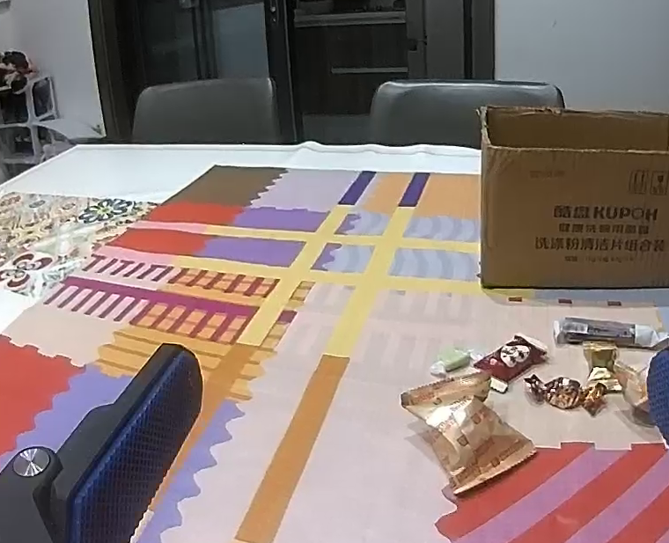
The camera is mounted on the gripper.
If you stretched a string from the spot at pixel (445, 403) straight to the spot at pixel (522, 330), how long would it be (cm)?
About 15.1cm.
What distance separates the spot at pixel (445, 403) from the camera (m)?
Roughly 0.352m from the viewpoint.
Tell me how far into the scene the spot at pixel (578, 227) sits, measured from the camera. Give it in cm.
Around 46.7cm.
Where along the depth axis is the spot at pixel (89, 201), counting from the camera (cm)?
I'd estimate 86.3cm.
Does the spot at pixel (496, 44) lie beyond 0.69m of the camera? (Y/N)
Y
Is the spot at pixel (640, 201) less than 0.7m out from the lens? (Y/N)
Y
